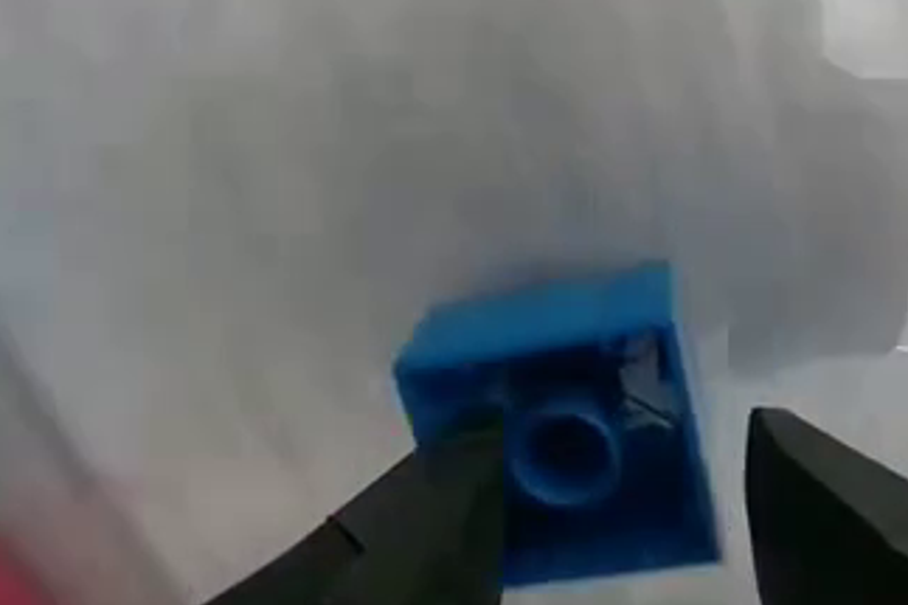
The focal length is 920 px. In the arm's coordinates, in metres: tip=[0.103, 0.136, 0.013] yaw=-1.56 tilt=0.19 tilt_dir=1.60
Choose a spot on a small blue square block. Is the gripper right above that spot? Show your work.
Small blue square block: at (563, 431)
Spot straight below the gripper: (637, 443)
Error right in the image ≈ -0.008 m
Error up in the image ≈ 0.003 m
Image right, in the arm's axes = (cos(yaw), sin(yaw)) = (cos(-1.56), sin(-1.56)) = (0.011, -1.000)
Image up, in the arm's axes = (-sin(yaw), cos(yaw)) = (1.000, 0.011)
Move = error right × image right + error up × image up = -0.008 × (0.011, -1.000) + 0.003 × (1.000, 0.011) = (0.003, 0.008) m
Goal = tip + move = (0.103, 0.136) + (0.003, 0.008) = (0.106, 0.144) m
Length of the move = √(0.003² + 0.008²) = 0.009 m
Lined up (within 0.02 m)? 0.009 < 0.02, so yes
